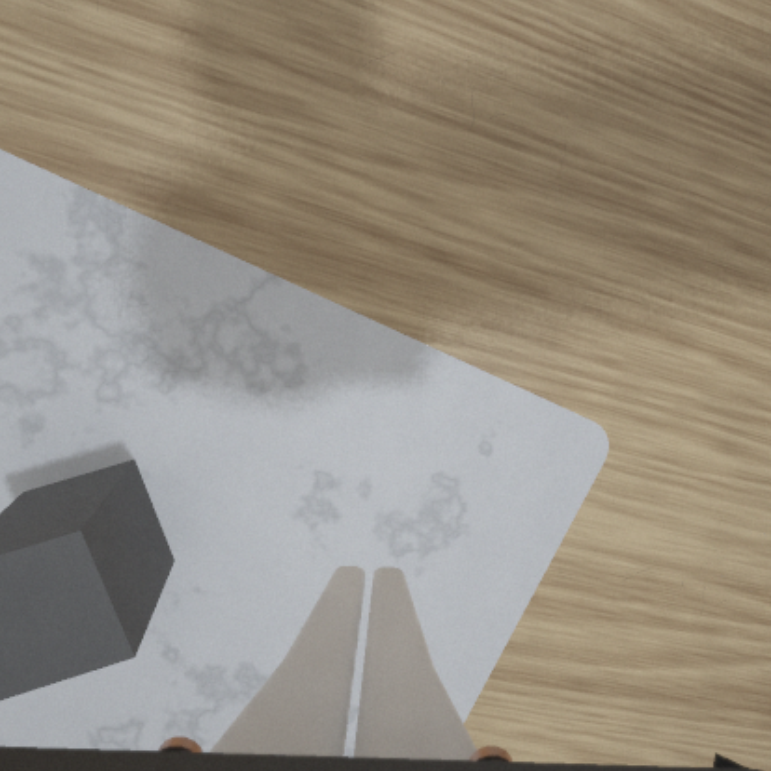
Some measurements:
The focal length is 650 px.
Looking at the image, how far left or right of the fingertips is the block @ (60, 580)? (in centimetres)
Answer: left 10.4
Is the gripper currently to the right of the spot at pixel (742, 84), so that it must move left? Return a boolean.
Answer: False
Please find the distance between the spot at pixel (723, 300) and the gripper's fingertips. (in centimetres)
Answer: 23.1
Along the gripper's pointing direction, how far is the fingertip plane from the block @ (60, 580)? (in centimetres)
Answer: 6.7
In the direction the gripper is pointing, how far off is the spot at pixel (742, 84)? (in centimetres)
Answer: 17.6
